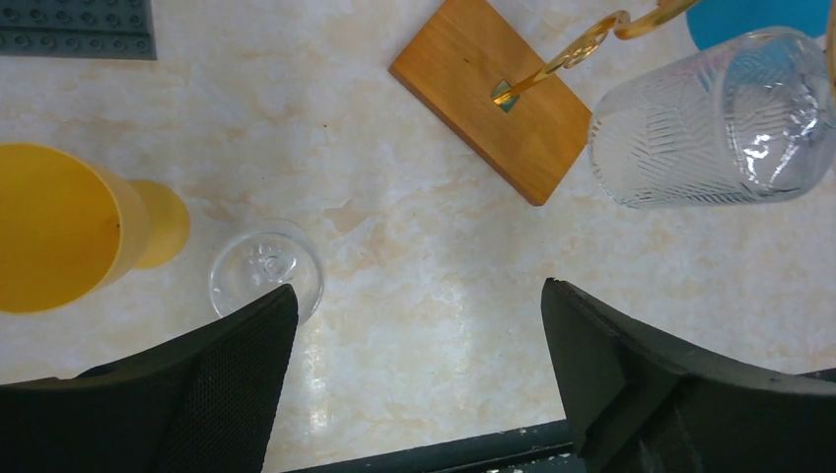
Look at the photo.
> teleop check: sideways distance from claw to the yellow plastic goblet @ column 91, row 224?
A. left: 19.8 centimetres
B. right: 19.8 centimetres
A
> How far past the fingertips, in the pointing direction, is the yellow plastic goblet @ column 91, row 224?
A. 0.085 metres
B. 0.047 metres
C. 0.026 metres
A
